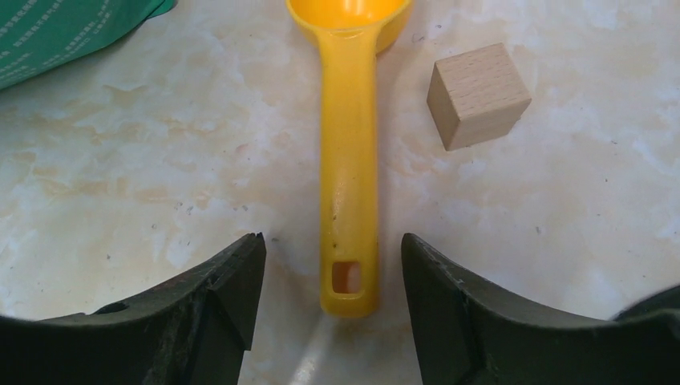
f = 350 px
Operator: What's the fingertip-to-target distance if the target is the yellow scoop? Give it in m.
Robot: Roughly 0.083 meters.
Operator: how much left or right till im lined up with the wooden cube
Give it in m.
Robot: Right: 0.059 meters.
Operator: Along the gripper's pointing direction, would the wooden cube lie beyond a 0.023 meters advance?
Robot: Yes.
